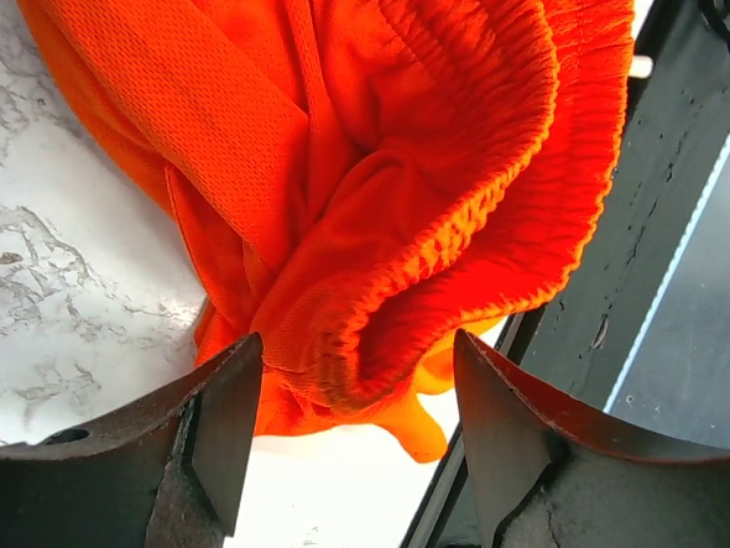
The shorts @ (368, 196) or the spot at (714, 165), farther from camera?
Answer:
the spot at (714, 165)
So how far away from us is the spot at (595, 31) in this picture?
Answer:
roughly 17.8 centimetres
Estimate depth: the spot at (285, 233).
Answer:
roughly 19.1 centimetres
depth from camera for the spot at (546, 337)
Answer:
roughly 33.4 centimetres
